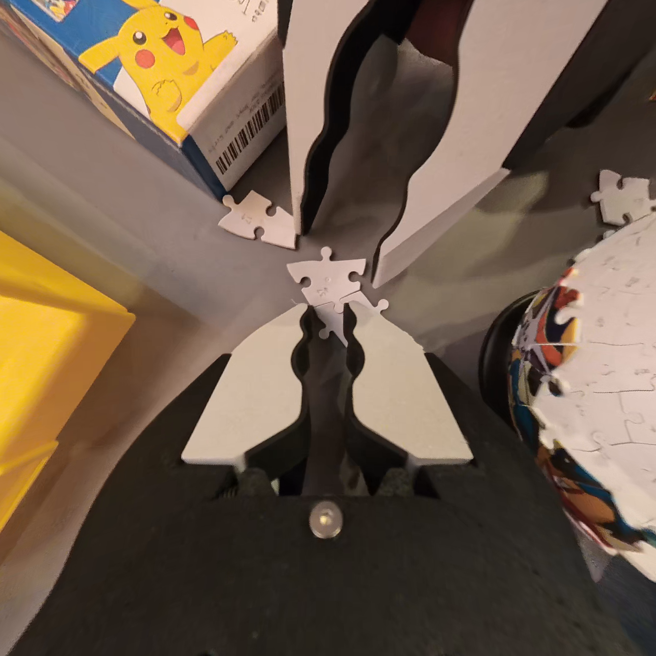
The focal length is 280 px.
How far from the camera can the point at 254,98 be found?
11.3 centimetres

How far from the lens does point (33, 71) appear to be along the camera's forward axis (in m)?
0.140

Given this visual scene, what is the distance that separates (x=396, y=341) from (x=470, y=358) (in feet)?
0.245

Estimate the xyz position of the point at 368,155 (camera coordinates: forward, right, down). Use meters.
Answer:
(0.149, 0.022, -0.093)

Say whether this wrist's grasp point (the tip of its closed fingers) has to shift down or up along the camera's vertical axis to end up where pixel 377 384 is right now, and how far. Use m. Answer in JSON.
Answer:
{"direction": "down", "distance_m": 0.027}

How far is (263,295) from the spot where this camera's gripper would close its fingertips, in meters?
0.035

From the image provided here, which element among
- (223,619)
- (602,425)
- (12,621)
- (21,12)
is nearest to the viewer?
(223,619)

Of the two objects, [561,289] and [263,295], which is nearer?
[561,289]

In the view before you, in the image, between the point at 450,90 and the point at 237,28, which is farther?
the point at 450,90

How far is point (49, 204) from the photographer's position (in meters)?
0.140

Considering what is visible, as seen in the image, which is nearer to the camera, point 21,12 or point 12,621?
point 21,12

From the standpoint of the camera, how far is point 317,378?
146 mm

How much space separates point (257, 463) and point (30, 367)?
8.7 centimetres

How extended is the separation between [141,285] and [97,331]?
5.0cm

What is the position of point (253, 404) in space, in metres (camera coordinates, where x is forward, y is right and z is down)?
(0.075, -0.020, 0.021)

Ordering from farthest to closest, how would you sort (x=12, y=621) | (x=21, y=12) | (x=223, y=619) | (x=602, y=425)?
(x=12, y=621), (x=21, y=12), (x=602, y=425), (x=223, y=619)

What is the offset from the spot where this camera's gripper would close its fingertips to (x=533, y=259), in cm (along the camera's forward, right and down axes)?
(0.9, 11.3, -2.7)

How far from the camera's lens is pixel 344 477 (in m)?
0.146

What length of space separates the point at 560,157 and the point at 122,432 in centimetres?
27.8

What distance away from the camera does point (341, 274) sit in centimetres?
14.7

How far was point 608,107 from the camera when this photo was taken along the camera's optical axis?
0.506 feet

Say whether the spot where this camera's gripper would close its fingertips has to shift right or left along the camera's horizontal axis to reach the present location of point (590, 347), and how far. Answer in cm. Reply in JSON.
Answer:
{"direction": "right", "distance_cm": 7.2}

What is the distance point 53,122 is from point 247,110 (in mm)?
111

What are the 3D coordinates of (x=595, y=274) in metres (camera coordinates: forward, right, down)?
(0.083, 0.081, -0.016)

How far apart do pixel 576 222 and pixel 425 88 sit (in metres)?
0.111

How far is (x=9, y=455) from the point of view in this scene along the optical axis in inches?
3.80

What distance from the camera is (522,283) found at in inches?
5.97
